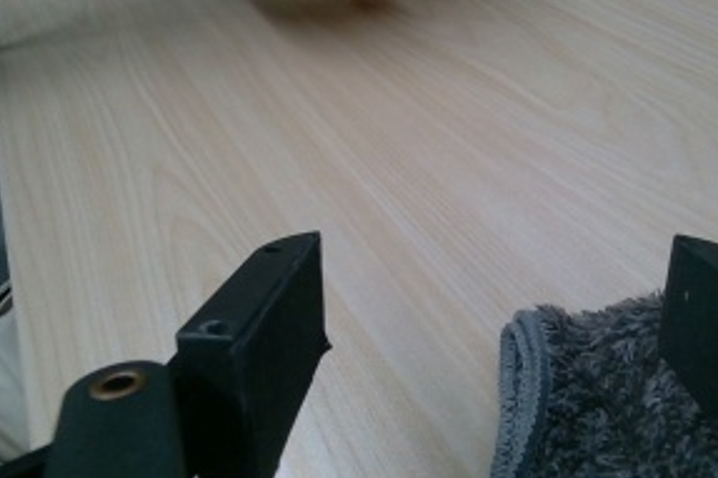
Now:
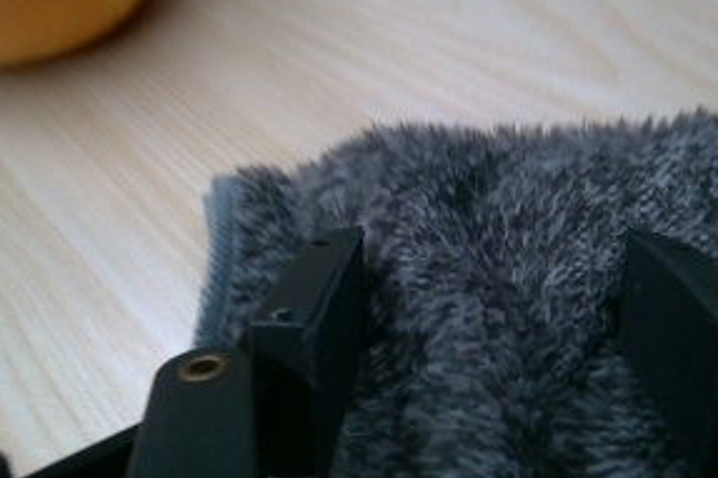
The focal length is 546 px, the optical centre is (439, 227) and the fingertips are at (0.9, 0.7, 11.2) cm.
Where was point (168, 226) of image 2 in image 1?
[437, 319]
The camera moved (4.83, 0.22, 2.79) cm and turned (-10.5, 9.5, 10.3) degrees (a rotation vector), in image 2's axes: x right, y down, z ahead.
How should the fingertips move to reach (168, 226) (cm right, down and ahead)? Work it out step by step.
In image 1: (437, 319)
Lens distortion: small
Corrected for the turn = (437, 319) rotated by (10.5, -9.5, -10.3) degrees = (354, 226)
Parallax in x = 354 - 168 = 186 px
Pixels from centre = 354 - 439 = -85 px
Depth = (focal length · move right - pixels from centre · move ahead) / parallax = (546 · 4.83 - (-85) · 2.79) / 186 = (2637.18 - (-237.15)) / 186 = 2874.33 / 186 = 15.5 cm
Right of the camera = (x - centre x) · depth / focal length = (168 - 439) · 15.5 / 546 = -7.7 cm
Down from the camera = (y - centre y) · depth / focal length = (226 - 227) · 15.5 / 546 = 0.0 cm
From the fingertips = (right, down, depth) - fingertips = (-7.7, 0.0, 15.5) - (0.9, 0.7, 11.2) = (-8.6, -0.7, 4.3) cm
Would the fingertips close on that exact spot? no
